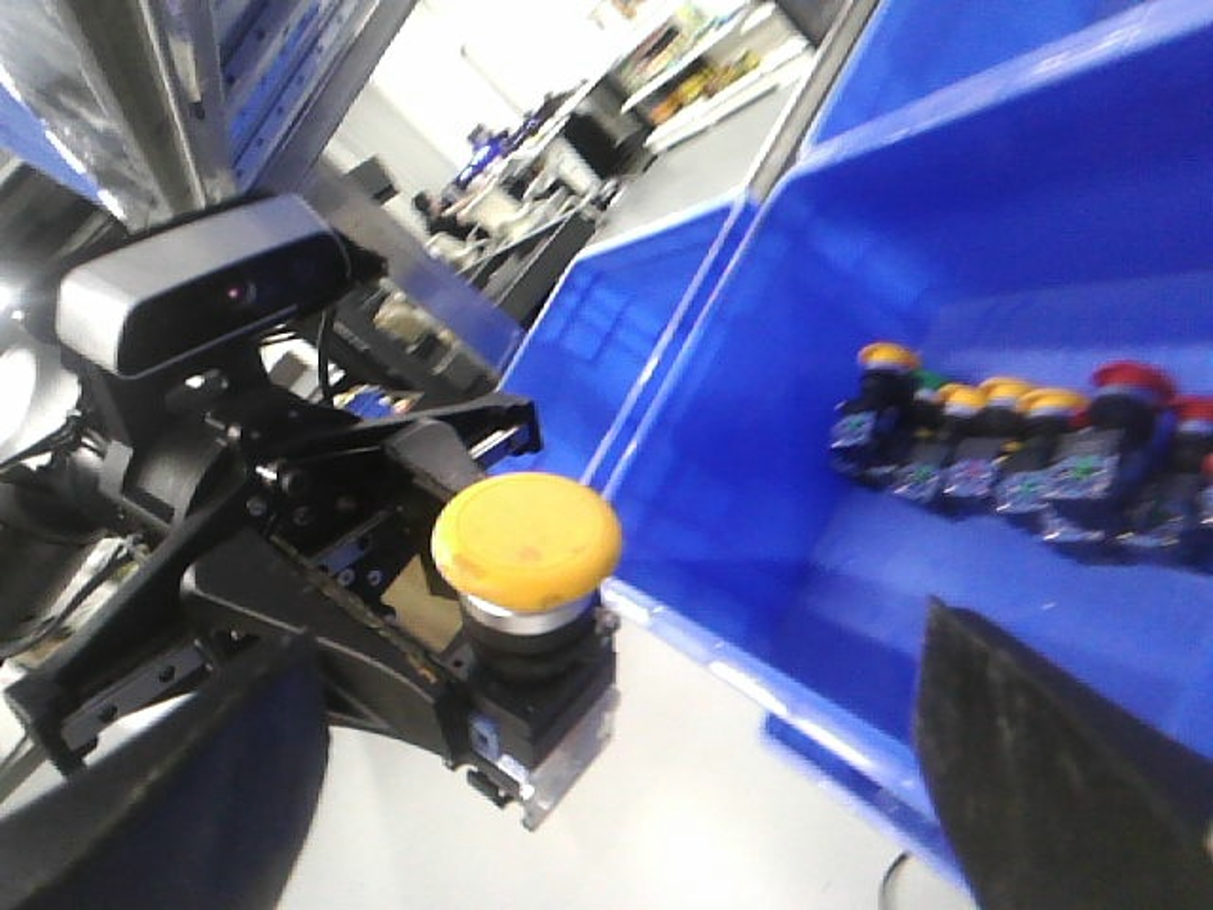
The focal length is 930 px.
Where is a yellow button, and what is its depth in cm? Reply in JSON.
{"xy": [524, 541], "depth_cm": 18.5}
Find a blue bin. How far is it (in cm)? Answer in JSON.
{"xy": [1013, 226], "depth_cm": 55.7}
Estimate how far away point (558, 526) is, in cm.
18.9
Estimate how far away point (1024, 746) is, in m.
0.090
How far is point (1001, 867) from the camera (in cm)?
9.6
